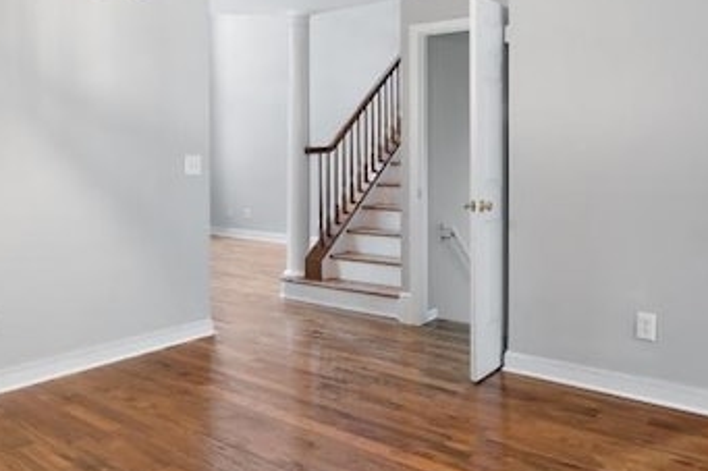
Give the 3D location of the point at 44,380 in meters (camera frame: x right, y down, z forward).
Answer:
(-1.68, 0.78, 3.57)

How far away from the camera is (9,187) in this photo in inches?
133

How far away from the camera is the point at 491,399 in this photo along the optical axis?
136 inches

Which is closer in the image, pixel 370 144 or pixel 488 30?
pixel 488 30

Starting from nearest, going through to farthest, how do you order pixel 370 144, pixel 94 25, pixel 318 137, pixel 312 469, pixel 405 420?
pixel 312 469, pixel 405 420, pixel 94 25, pixel 370 144, pixel 318 137

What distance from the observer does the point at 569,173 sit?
3643 millimetres

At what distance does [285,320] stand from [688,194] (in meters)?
2.91

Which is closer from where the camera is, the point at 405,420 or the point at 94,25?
the point at 405,420

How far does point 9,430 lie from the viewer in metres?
2.93

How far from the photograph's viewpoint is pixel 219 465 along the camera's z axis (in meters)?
2.62

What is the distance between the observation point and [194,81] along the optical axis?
4.29 metres

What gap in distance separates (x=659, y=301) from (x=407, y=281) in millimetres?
1965

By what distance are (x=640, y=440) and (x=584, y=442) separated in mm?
249

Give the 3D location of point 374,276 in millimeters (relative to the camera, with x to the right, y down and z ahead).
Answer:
(166, 347, 5735)

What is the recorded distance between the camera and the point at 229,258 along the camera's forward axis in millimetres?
8162

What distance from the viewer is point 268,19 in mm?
9604

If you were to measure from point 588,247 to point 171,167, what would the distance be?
2528mm

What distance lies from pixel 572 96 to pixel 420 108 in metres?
1.41

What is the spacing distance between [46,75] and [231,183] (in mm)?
6698

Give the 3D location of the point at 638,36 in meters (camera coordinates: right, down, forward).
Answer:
(1.41, -1.00, 3.37)

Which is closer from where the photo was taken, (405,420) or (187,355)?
(405,420)

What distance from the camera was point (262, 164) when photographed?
9.78 m

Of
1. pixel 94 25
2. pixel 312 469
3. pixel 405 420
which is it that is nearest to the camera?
pixel 312 469
